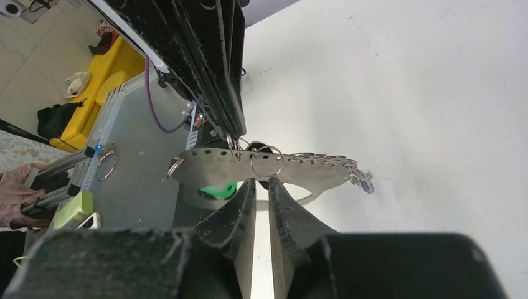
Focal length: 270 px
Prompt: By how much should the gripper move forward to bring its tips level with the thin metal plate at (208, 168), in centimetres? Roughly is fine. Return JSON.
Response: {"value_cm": 3}

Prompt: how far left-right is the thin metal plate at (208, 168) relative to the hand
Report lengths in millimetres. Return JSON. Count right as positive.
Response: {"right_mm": -38}

